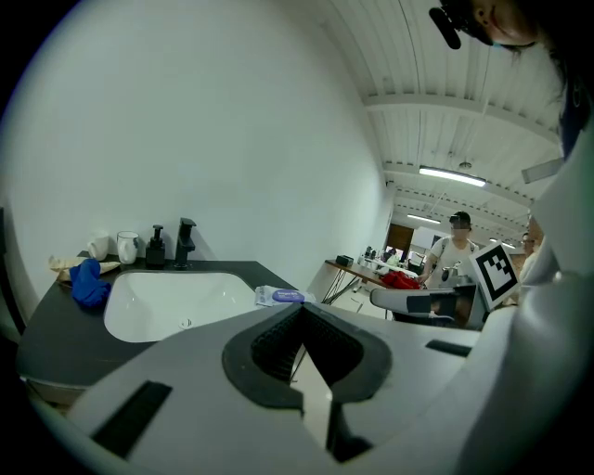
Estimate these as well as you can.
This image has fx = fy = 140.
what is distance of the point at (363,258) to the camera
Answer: 2838 millimetres
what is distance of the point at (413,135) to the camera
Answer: 1727 millimetres
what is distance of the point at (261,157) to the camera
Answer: 642 millimetres
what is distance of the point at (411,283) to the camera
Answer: 1087 millimetres
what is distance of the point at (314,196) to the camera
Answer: 1071 millimetres
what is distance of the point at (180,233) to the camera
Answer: 412 millimetres
